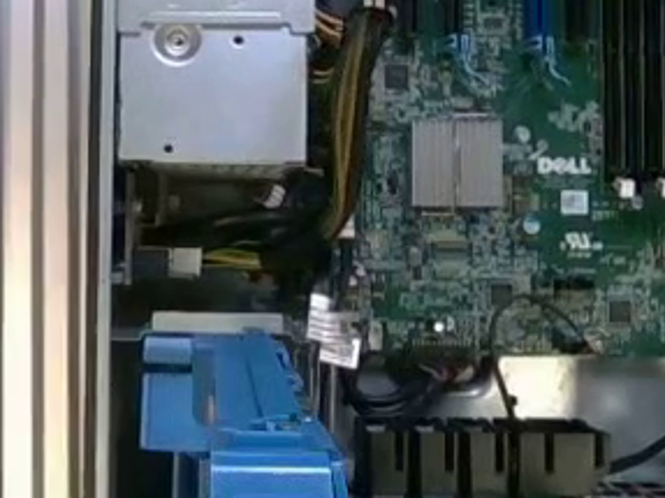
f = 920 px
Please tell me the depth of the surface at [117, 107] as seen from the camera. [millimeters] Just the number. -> 291
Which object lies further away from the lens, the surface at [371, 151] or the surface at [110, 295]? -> surface at [371, 151]
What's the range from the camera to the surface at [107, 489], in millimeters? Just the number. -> 290
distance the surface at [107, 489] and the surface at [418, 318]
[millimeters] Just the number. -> 203
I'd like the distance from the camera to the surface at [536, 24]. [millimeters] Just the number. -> 451
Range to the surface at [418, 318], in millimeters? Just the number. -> 454
